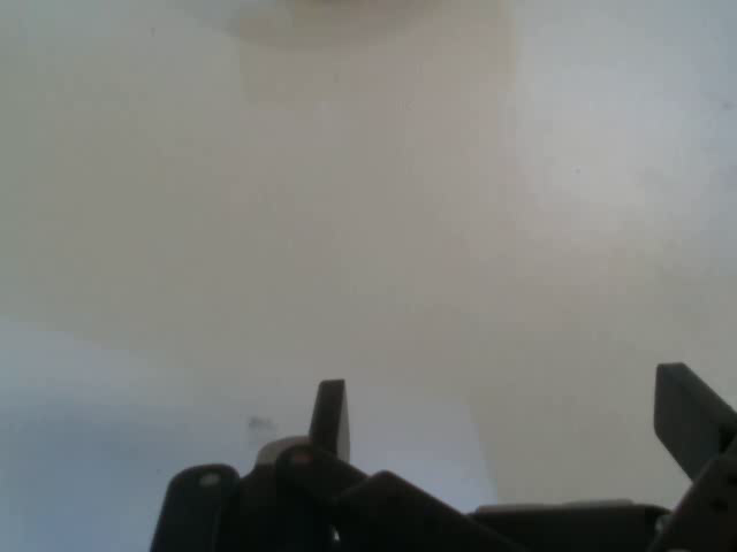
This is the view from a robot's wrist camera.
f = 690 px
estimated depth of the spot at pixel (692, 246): 43.9 centimeters
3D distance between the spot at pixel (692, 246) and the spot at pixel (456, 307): 15.3 centimeters
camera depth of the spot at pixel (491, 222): 43.0 centimeters
